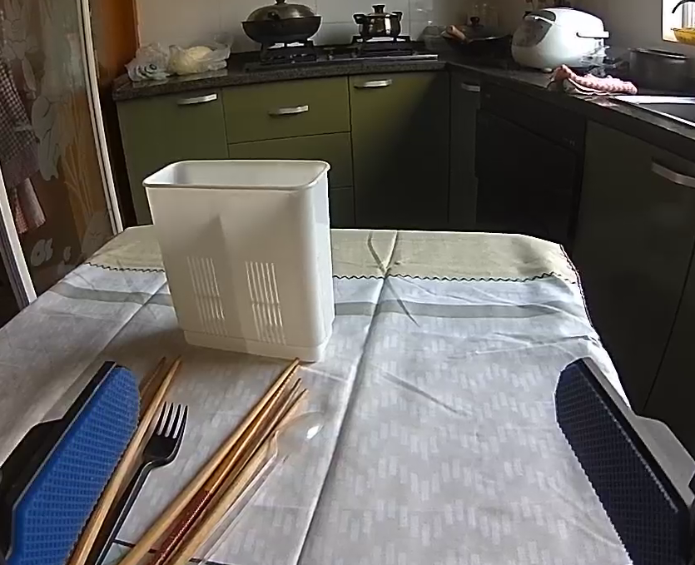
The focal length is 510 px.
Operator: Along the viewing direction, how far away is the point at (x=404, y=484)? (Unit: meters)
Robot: Roughly 0.314 m.
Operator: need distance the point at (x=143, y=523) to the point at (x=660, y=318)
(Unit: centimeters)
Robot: Estimated: 101.0 cm.
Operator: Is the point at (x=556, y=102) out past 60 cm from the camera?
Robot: Yes
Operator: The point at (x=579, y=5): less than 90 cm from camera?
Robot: No
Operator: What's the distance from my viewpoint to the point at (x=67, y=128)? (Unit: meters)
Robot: The depth is 1.264 m.
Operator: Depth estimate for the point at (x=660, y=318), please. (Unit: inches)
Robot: Close to 36.5 in.
